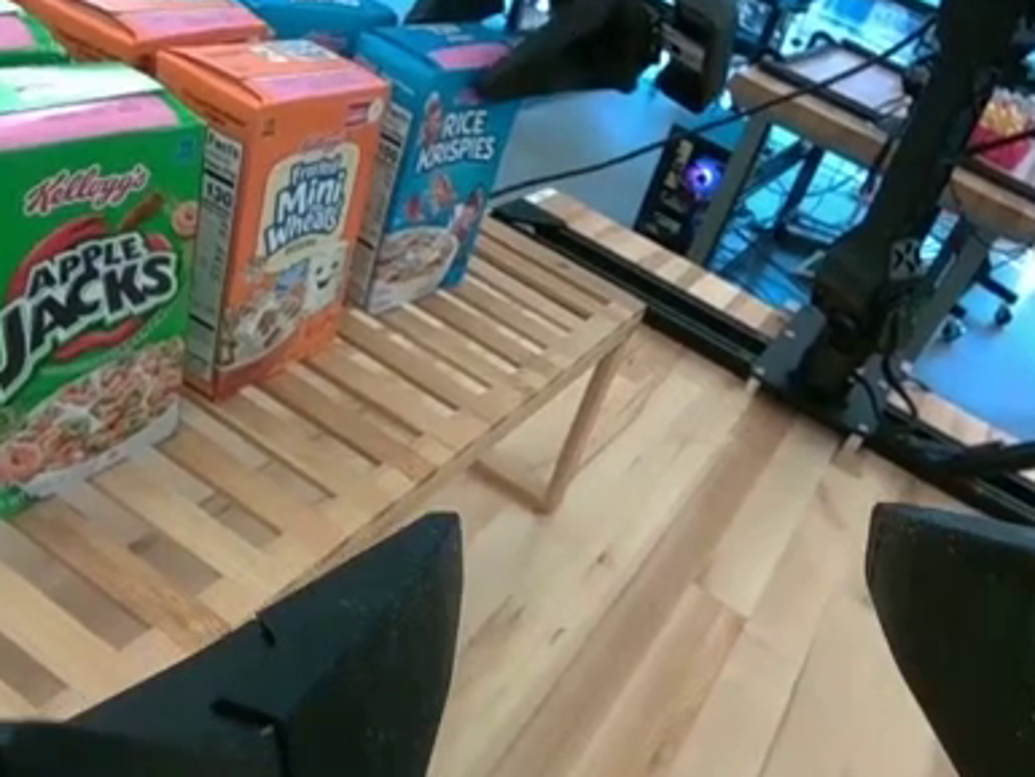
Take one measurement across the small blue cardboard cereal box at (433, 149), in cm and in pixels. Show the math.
Real size ≈ 12.5 cm
Edge pixels: (430, 290), (436, 24)
Size in pixels = sqrt((436 - 430)^2 + (290 - 24)^2) = 266 px
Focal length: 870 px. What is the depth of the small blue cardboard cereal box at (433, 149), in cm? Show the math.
Distance = focal length * real size / size in pixels = 870 * 12.5 / 266 = 40.9 cm
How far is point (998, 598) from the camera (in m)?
0.079
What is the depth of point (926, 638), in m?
0.092
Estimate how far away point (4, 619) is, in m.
0.241
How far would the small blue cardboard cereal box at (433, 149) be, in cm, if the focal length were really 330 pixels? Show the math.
Distance = focal length * real size / size in pixels = 330 * 12.5 / 266 = 15.5 cm
